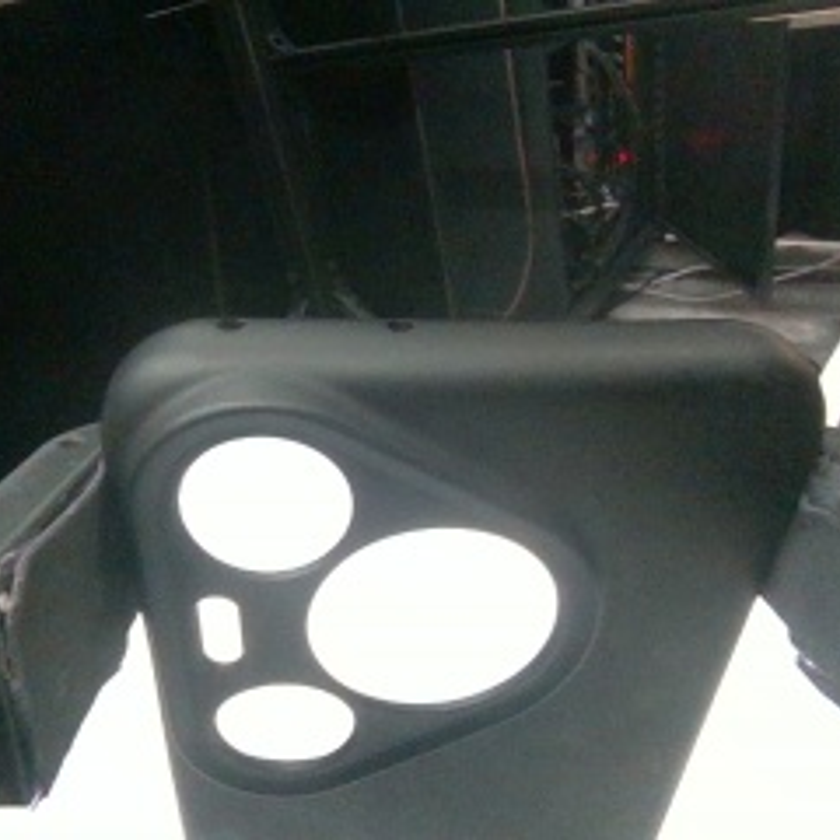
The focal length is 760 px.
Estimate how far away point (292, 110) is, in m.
1.492
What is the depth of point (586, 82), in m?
1.892
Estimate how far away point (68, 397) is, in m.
1.320
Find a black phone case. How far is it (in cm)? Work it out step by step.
Location: (456, 579)
Endpoints: (138, 581), (761, 581)
Apparent size = 761 - 138 = 623 px
True size ≈ 7.1 cm
Depth = focal length × true size / apparent size = 760 × 7.1 / 623 = 8.7 cm
